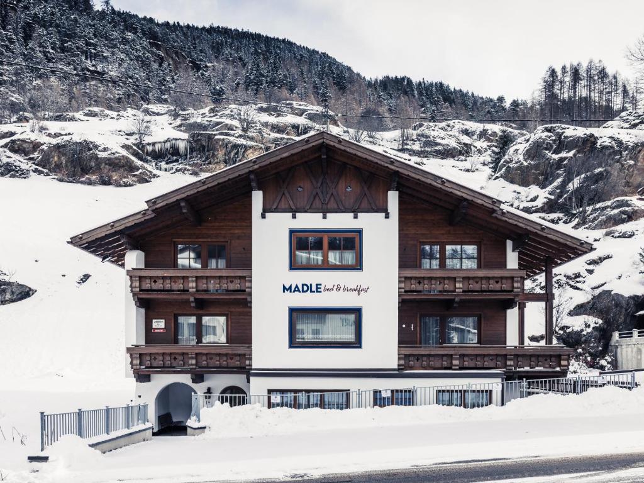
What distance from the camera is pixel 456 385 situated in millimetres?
19500

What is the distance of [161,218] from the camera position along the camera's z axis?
69.3ft

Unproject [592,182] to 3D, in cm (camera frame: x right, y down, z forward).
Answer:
(3023, -658, 5991)

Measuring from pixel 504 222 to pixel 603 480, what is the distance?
1120 cm

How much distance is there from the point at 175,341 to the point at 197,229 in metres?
4.66

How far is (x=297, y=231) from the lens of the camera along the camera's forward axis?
20.7 m

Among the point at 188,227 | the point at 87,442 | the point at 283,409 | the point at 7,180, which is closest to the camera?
the point at 87,442

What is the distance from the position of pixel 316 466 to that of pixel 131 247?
12.6 meters

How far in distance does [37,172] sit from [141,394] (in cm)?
6298

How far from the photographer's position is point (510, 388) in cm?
1953

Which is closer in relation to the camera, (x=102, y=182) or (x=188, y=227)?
(x=188, y=227)

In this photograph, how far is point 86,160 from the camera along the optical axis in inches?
2894

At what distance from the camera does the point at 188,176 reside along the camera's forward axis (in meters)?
76.8

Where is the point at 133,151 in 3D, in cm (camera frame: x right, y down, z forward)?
(-2736, -1311, 7775)

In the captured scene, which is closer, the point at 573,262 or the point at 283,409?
the point at 283,409

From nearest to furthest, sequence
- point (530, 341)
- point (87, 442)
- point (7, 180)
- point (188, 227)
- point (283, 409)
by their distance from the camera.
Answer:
1. point (87, 442)
2. point (283, 409)
3. point (188, 227)
4. point (530, 341)
5. point (7, 180)

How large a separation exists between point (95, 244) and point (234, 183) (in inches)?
251

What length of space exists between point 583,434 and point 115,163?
71425mm

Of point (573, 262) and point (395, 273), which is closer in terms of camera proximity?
point (395, 273)

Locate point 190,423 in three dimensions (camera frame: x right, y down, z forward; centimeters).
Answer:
(-423, 585, 1720)

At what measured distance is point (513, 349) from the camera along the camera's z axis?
19.8 metres

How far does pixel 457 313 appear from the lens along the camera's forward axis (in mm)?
21250

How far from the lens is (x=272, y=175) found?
2092cm
